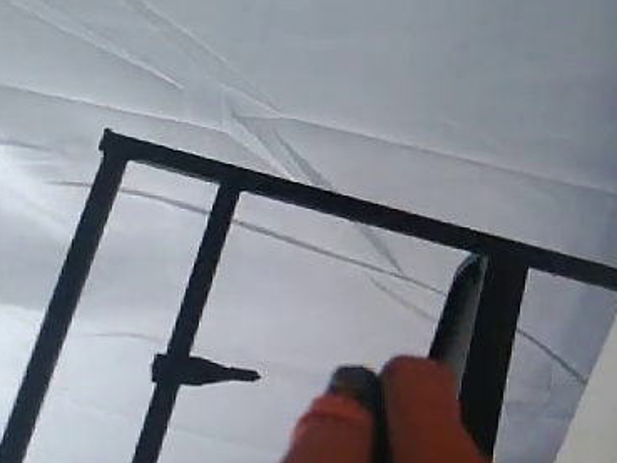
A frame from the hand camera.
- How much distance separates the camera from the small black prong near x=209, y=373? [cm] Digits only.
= 41.0
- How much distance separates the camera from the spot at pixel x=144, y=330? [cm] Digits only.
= 91.0
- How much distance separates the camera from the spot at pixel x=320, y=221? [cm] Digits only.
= 82.4
